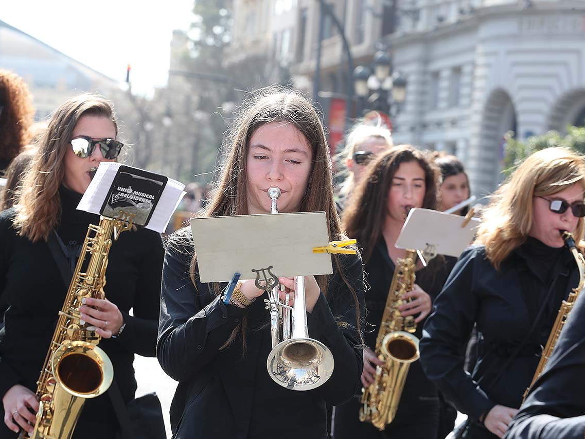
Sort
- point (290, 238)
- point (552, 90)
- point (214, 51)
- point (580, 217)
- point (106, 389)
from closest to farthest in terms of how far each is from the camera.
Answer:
1. point (290, 238)
2. point (106, 389)
3. point (580, 217)
4. point (552, 90)
5. point (214, 51)

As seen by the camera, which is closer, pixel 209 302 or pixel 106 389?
pixel 209 302

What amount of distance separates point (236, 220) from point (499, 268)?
1.81 m

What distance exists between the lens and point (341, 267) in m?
3.02

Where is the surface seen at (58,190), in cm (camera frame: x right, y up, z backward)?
(-103, 13, -384)

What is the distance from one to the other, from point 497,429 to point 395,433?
1.24 meters

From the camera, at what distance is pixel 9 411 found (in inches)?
138

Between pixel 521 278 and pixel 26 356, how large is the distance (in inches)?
85.0

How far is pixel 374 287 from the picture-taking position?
4.94 meters

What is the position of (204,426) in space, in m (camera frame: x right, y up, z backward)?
(-0.28, -0.65, -2.76)

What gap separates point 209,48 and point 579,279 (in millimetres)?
49405

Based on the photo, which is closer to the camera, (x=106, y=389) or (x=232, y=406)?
(x=232, y=406)

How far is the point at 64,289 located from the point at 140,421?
63cm

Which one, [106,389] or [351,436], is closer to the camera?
[106,389]

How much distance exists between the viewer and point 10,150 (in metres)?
5.50

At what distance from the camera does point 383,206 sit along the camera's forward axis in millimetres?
5154

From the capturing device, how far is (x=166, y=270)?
2963 mm

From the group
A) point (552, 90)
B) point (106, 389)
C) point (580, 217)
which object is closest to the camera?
point (106, 389)

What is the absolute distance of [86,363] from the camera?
3563 millimetres

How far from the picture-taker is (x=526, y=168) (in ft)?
13.4

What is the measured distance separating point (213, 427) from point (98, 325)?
101 centimetres

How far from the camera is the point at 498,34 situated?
97.6ft

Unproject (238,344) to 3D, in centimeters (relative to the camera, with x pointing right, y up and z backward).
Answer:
(-17, -41, -285)
